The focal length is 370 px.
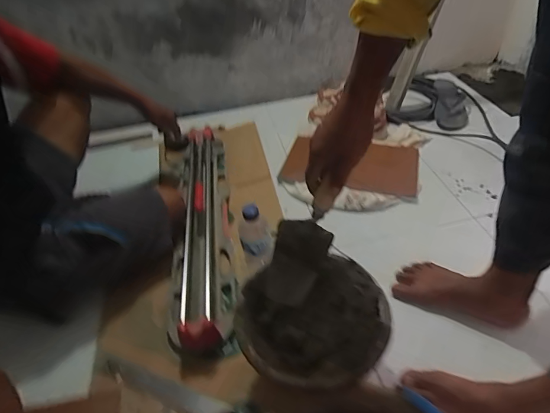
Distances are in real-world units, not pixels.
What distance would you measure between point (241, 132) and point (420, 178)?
1.992 feet

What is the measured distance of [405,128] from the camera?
4.048 feet

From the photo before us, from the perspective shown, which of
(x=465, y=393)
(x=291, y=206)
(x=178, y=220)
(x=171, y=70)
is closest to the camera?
(x=465, y=393)

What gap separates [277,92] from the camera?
1.487 m

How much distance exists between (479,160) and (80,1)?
131.5cm

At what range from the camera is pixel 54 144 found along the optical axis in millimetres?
925

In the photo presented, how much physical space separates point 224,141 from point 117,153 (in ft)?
1.137

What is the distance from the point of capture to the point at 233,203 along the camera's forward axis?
1.080 m

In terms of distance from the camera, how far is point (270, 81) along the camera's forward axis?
145.8cm

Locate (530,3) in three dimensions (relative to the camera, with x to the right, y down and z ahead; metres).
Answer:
(1.006, -0.801, 1.444)

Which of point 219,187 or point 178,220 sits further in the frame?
point 219,187

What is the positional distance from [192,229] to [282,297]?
0.426 metres

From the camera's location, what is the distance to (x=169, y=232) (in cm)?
88.9

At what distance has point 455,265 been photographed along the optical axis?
0.931 m

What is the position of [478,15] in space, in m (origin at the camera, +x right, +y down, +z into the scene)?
(0.842, -0.790, 1.518)

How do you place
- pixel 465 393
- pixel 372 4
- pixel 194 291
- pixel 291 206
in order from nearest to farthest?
pixel 372 4 → pixel 465 393 → pixel 194 291 → pixel 291 206

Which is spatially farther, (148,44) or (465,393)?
(148,44)

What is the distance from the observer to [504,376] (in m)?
0.816

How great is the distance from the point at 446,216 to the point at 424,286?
287 millimetres

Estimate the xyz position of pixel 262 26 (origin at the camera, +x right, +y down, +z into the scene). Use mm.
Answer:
(-47, -662, 1346)

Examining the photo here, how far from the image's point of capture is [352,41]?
1.425m

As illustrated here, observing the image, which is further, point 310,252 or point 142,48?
point 142,48

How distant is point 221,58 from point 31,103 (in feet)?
2.334
